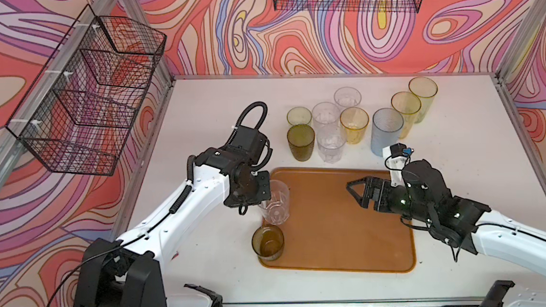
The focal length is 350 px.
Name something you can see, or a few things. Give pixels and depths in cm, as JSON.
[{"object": "clear glass back", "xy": [345, 96], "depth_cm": 112.5}, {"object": "pale green glass", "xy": [296, 115], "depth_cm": 103.8}, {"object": "tall yellow glass", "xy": [408, 104], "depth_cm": 104.3}]
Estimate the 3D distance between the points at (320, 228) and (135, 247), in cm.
53.2
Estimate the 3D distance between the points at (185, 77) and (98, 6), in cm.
42.9
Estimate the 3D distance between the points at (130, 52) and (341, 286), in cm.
85.4
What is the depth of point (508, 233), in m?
0.54
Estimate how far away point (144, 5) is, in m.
1.04
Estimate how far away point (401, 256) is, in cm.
84.9
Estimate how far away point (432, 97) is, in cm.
99.9
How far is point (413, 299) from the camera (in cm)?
80.3
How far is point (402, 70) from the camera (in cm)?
126.3
